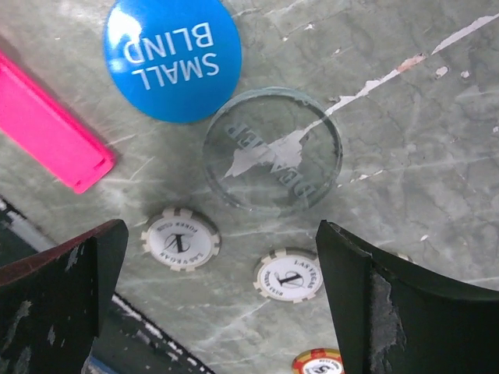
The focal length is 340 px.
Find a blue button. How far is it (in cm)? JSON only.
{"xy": [171, 38], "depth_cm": 11.8}
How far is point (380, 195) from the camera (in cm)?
15.4
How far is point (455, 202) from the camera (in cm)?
15.4
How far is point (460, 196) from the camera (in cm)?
15.2
